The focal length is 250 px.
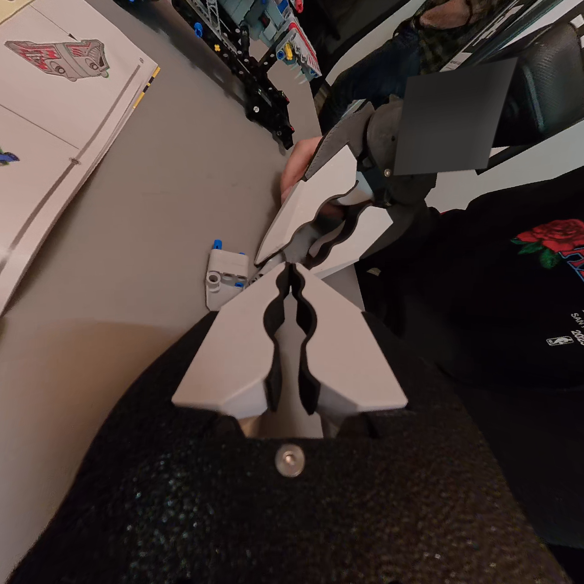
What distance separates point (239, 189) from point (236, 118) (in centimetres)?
8.5

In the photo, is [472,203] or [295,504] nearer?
[295,504]

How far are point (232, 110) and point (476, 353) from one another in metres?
0.344

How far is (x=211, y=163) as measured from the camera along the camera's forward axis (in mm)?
182

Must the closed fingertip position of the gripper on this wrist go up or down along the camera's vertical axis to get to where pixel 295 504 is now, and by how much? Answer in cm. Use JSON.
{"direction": "down", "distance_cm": 5.3}

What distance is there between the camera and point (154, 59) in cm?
17.6

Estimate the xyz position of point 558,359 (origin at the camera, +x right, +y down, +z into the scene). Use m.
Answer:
(0.243, 0.061, 0.223)

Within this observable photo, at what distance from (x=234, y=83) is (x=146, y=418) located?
11.95 inches

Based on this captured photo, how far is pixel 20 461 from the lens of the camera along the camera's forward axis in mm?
75

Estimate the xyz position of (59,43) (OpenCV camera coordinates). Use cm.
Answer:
(-12.2, -13.0, 12.8)

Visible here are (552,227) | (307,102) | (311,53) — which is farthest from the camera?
(307,102)

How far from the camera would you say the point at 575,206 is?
0.257m

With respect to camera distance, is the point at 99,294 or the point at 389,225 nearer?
the point at 99,294

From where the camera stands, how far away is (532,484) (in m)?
0.206

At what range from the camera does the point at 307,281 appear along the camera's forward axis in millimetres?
116

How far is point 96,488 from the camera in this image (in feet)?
0.161

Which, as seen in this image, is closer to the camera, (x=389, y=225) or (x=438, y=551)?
(x=438, y=551)

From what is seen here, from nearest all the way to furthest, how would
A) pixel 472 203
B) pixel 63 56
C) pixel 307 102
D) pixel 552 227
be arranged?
pixel 63 56
pixel 552 227
pixel 472 203
pixel 307 102

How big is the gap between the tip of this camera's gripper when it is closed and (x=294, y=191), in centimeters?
5.6

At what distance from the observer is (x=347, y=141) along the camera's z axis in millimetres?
169

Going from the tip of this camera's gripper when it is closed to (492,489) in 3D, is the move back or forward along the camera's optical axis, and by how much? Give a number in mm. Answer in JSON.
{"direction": "back", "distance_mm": 103}

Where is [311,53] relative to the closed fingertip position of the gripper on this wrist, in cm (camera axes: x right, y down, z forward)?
(1.7, -19.6, 6.4)

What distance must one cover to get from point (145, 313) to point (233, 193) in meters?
0.115

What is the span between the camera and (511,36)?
0.515 m

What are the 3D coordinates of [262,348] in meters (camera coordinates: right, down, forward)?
(-0.010, 0.019, 0.081)

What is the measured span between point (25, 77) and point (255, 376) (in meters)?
0.168

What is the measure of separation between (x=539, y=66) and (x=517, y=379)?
250 millimetres
